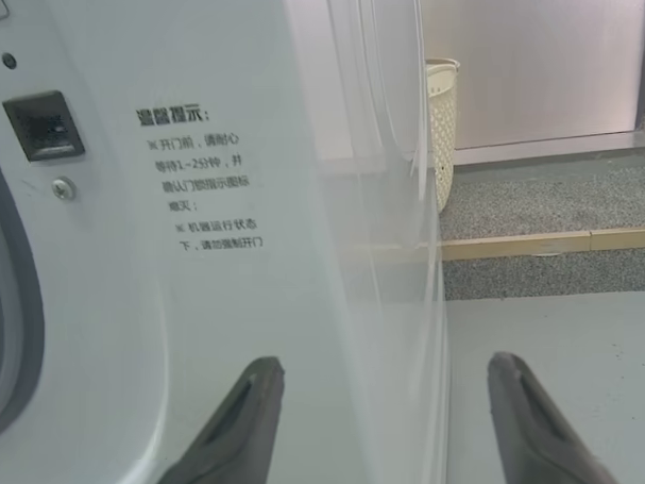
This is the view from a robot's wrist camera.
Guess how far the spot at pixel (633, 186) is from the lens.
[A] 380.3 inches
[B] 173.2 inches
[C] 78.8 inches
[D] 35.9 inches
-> D
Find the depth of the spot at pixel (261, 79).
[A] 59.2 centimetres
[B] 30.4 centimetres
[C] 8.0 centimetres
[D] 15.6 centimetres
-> D
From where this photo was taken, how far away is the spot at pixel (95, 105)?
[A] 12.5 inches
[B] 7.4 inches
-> B
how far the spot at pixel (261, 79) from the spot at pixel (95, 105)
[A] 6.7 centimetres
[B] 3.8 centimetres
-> A
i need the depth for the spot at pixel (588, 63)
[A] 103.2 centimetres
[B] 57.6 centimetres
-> A
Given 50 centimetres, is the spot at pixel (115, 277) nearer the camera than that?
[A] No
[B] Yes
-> B
